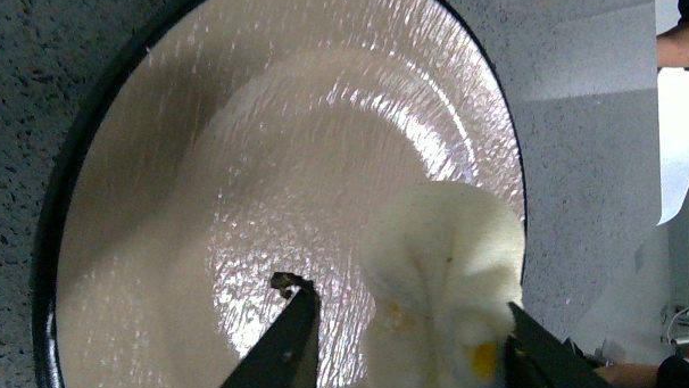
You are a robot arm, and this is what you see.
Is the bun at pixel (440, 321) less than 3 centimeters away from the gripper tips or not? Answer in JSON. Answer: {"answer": true}
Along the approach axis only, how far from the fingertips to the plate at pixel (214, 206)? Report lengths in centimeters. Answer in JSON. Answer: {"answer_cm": 5.1}
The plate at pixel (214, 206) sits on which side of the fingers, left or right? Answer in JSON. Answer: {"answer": "left"}
